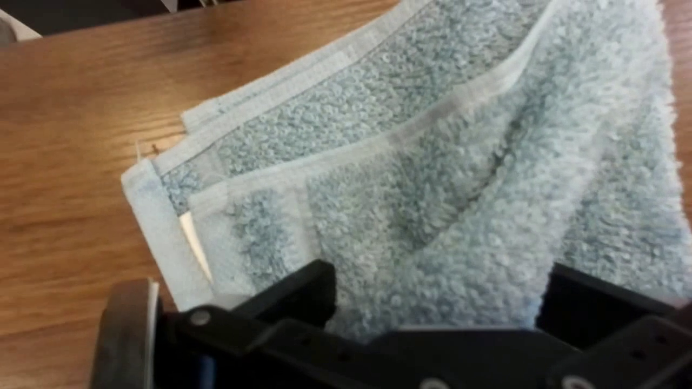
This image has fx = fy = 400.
The actual distance between the spot at pixel (x=668, y=178) and the spot at pixel (x=88, y=166) is close to 8 inches.
The range from the camera to the spot at pixel (x=304, y=86) is 6 inches.
The actual distance between the spot at pixel (x=304, y=86) and the spot at pixel (x=108, y=232) is close to 4 inches.
From the look of it, the spot at pixel (x=108, y=232) is 6 inches from the camera.
The camera sees the spot at pixel (x=327, y=162) at a depth of 6 inches.
From the viewpoint of this photo, the spot at pixel (x=88, y=166) is 6 inches away.
From the look of it, the spot at pixel (x=364, y=53) is 6 inches from the camera.
